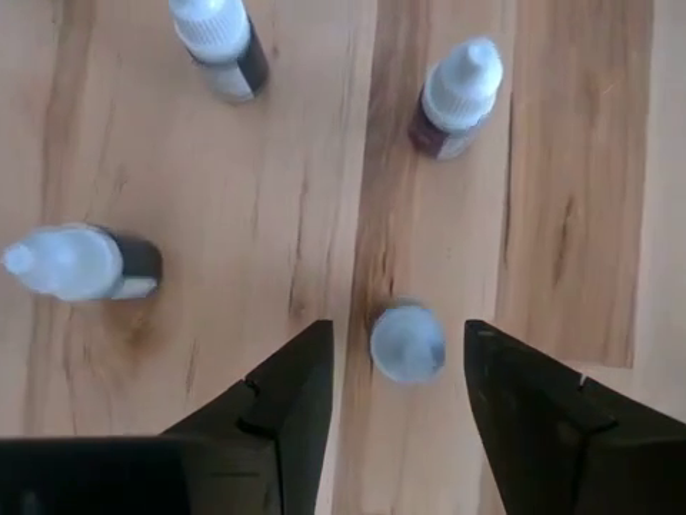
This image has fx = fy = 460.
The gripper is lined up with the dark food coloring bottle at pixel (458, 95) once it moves 0.5 in to the right and 2.1 in up.
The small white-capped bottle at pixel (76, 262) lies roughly 2.9 in from the fingertips.
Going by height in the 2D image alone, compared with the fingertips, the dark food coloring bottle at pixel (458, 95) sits higher.
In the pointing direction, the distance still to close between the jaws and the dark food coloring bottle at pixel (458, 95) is 0.6 in.
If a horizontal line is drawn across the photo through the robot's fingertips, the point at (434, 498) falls below it.
